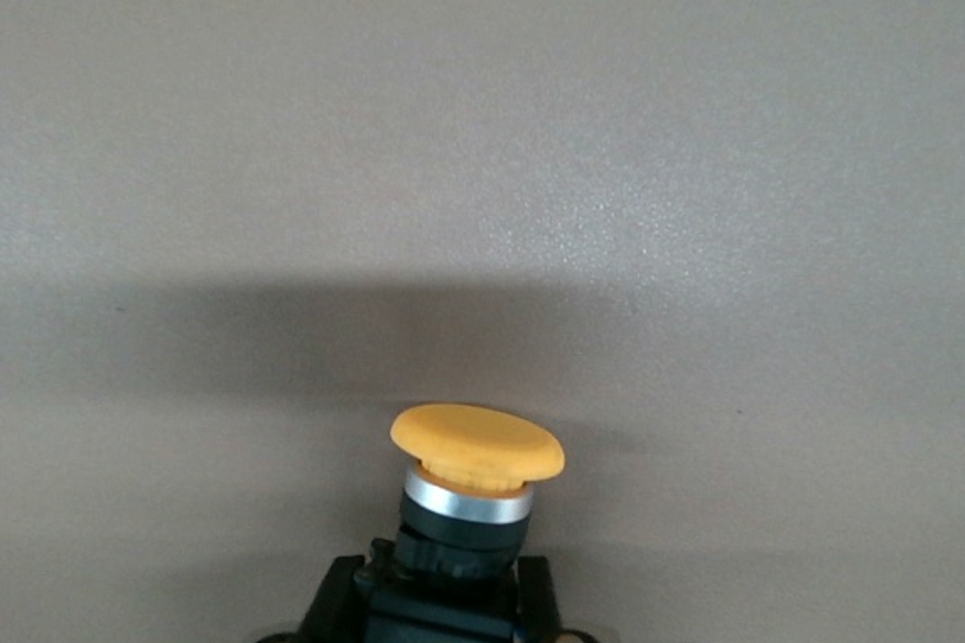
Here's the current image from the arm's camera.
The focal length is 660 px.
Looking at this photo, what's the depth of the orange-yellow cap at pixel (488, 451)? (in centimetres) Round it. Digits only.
14
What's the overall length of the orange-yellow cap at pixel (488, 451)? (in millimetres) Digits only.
38
